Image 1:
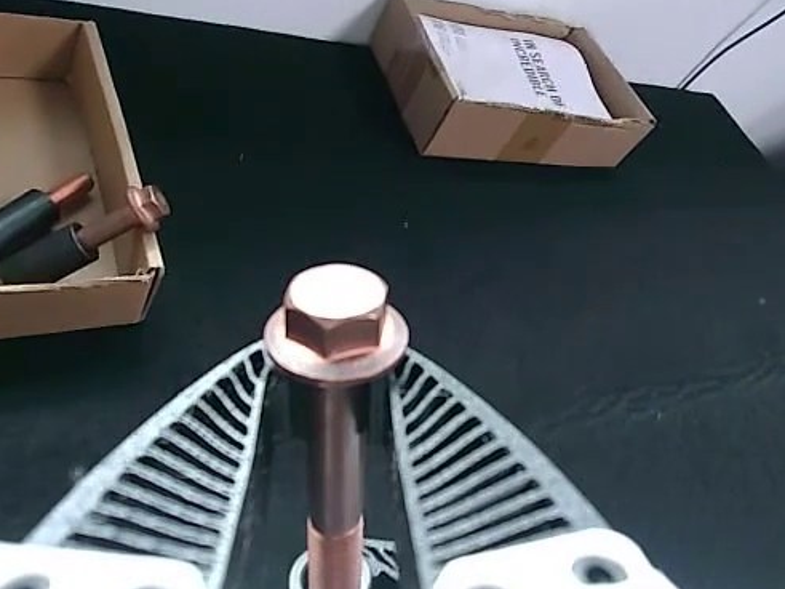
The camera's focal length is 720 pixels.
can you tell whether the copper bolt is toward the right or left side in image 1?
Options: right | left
left
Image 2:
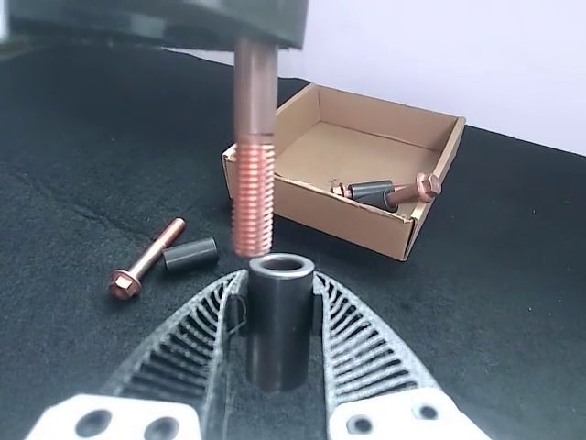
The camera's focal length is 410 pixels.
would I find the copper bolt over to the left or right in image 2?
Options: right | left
right
